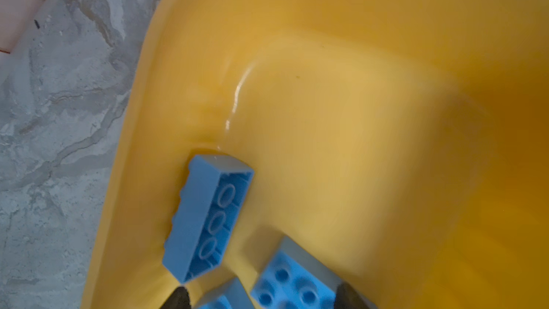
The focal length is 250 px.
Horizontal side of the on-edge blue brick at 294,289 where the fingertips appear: left
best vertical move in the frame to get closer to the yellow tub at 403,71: up
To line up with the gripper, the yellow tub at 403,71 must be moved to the left in this image.
